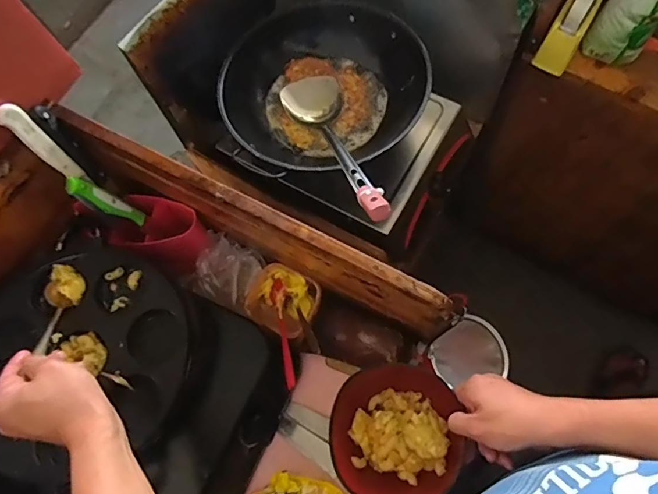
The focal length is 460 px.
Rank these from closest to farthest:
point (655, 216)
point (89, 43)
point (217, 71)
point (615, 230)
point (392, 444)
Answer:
point (392, 444) < point (217, 71) < point (655, 216) < point (615, 230) < point (89, 43)

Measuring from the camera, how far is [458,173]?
4.040 feet

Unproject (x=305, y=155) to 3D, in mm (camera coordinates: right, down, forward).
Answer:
(-35, -144, 729)

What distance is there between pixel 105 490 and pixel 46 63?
492mm

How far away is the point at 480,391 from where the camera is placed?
46.7 cm

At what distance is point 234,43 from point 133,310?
421 millimetres

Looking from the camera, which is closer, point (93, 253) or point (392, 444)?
point (392, 444)

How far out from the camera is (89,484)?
39.5 cm

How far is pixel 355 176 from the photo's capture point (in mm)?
589

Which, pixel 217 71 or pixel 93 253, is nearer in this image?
pixel 93 253

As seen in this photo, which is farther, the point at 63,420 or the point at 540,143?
the point at 540,143

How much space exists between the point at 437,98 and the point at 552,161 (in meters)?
0.41

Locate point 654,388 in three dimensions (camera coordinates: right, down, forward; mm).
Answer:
(982, 426, 1326)

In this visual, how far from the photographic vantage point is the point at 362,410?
0.58 m

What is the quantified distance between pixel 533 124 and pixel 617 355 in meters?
0.83

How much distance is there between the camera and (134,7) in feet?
6.50

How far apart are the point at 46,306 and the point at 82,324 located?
0.199 ft

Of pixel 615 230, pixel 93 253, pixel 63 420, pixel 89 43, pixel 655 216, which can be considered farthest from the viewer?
pixel 89 43

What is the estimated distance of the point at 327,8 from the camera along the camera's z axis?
0.73 m

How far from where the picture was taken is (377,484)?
1.763 feet

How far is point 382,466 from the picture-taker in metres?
0.55

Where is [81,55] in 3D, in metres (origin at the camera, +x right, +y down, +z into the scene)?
(-0.992, -0.771, 1.911)

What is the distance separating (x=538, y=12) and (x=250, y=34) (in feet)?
1.53
